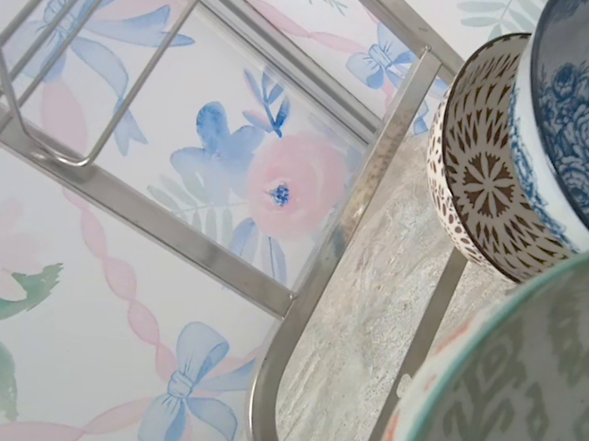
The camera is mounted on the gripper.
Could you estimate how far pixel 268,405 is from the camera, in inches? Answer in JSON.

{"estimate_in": 9.6}

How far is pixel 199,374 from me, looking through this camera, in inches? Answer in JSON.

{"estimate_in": 26.2}

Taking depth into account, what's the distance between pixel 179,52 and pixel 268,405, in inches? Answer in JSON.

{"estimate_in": 20.4}

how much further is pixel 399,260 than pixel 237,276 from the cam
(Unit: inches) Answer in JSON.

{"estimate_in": 10.7}

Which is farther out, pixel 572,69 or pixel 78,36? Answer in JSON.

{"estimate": "pixel 78,36"}

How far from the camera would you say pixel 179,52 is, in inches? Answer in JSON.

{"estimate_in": 26.5}

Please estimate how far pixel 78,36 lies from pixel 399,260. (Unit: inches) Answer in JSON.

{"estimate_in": 16.6}

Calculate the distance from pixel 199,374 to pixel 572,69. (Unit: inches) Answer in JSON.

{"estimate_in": 21.9}

